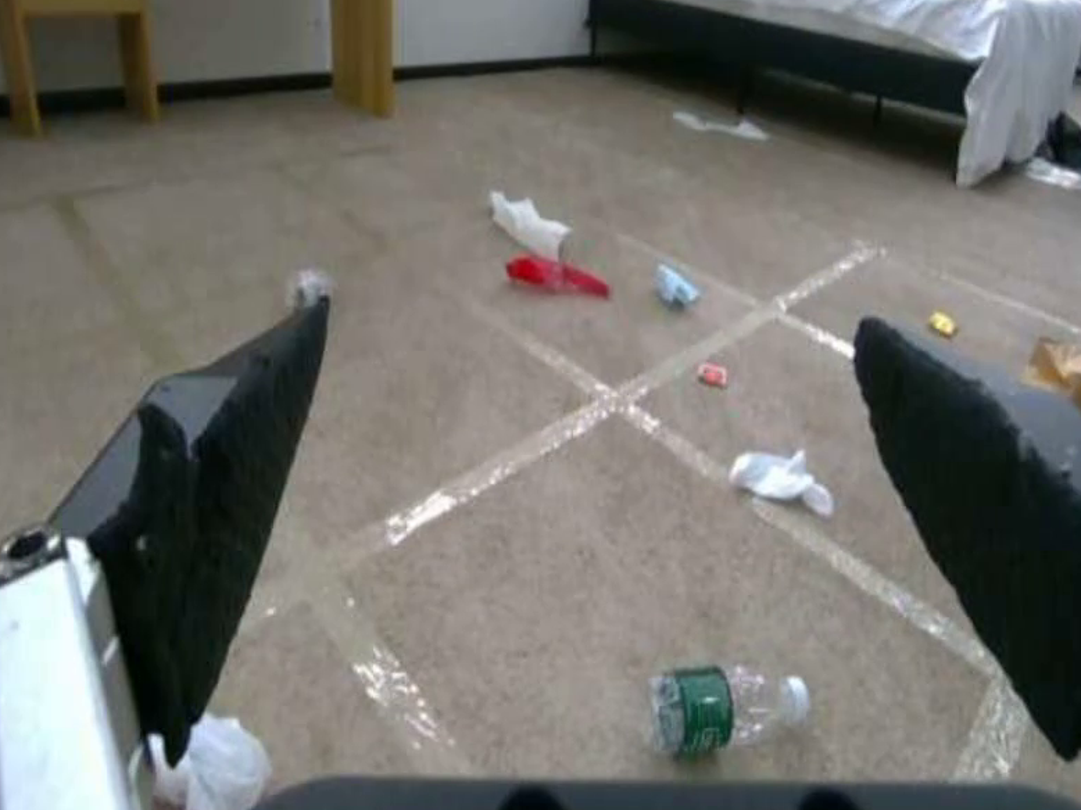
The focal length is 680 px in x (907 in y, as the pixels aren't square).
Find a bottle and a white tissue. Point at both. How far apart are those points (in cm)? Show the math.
Bottle: at (708, 709), depth ≈ 63.0 cm
White tissue: at (769, 476), depth ≈ 99.4 cm
Offset in the image plane ≈ 21.0 cm
Depth offset = 99.4 − 63.0 = 36.4 cm
Straight-line distance = √(offset in the image plane² + depth offset²) = √(21.0² + 36.4²) = 42.0 cm
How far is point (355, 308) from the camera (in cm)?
131.1
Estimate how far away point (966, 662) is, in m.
0.78
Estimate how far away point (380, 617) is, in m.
0.75
